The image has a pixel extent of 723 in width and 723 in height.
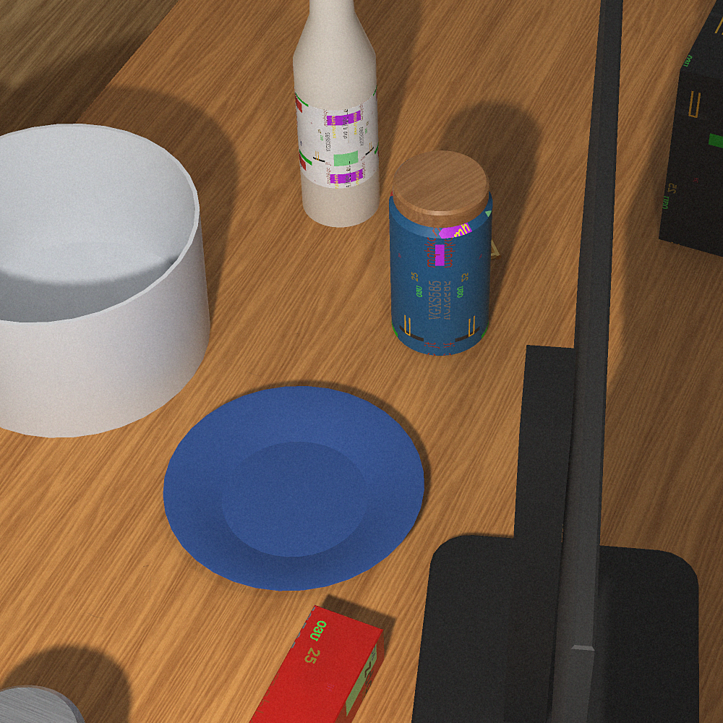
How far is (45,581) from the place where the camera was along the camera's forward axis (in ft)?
3.872

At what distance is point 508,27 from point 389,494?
0.523 meters

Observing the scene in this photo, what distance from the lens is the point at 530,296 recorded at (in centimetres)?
134.1

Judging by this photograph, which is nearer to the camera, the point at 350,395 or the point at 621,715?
the point at 621,715

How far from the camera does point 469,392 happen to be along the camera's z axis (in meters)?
1.280

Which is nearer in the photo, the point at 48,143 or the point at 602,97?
the point at 602,97

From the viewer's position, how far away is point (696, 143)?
4.258 ft

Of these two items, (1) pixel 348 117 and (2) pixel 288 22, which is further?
(2) pixel 288 22

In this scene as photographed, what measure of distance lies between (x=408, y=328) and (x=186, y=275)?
0.165m

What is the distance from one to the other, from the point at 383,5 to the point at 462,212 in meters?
0.438

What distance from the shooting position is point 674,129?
51.09 inches

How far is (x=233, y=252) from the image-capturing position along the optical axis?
138.1 cm

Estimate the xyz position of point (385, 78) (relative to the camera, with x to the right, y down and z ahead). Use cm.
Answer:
(2.0, -23.4, 151.6)

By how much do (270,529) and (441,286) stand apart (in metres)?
0.203

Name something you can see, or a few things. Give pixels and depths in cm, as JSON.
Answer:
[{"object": "plate", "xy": [293, 488], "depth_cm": 122.1}]

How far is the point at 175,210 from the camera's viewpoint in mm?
1318

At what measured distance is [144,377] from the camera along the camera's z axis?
4.088ft

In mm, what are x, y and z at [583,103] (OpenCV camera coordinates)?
(180, -209, 1487)
